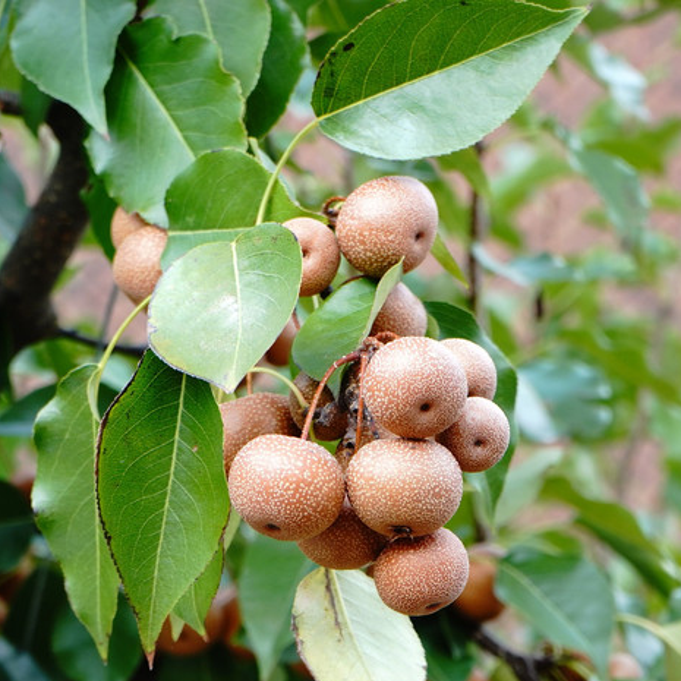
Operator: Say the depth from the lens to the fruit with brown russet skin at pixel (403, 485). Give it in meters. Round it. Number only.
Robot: 0.34
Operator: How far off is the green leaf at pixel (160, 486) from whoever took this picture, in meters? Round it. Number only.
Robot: 0.36
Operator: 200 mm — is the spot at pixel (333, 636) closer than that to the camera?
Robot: no
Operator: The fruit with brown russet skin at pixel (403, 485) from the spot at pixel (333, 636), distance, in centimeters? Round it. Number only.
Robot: 5
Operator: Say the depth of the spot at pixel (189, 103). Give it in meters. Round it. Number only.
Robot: 0.42
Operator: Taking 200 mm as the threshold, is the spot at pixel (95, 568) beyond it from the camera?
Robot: yes
